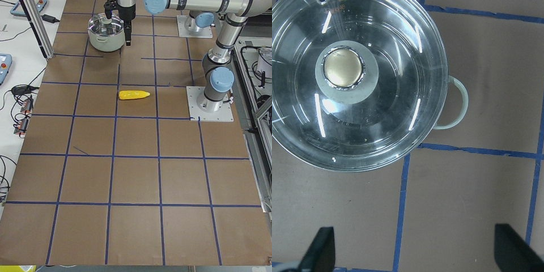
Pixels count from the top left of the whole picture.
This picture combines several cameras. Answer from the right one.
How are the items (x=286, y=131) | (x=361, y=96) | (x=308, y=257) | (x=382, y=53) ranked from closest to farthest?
(x=308, y=257), (x=361, y=96), (x=286, y=131), (x=382, y=53)

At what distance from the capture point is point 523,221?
491 millimetres

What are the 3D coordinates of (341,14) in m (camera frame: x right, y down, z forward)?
(-0.091, -0.166, 0.356)

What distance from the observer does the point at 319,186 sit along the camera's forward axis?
0.458m

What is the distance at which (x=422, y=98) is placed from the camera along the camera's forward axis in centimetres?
35.7

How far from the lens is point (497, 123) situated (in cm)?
47.7

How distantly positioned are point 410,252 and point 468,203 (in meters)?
0.138

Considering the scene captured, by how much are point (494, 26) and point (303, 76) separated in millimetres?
331

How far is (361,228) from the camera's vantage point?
1.538 feet

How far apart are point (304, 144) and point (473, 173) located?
29.4 cm

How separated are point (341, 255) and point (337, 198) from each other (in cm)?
10.5

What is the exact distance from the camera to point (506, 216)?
48.8 centimetres

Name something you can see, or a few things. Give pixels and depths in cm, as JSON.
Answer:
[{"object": "lid", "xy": [381, 113], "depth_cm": 41.0}]

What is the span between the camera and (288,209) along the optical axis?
0.457 metres

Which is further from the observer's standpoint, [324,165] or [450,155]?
[450,155]

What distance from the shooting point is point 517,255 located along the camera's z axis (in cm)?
12.1

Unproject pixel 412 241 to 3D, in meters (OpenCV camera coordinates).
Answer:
(0.008, 0.190, 0.477)

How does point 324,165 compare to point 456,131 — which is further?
point 456,131
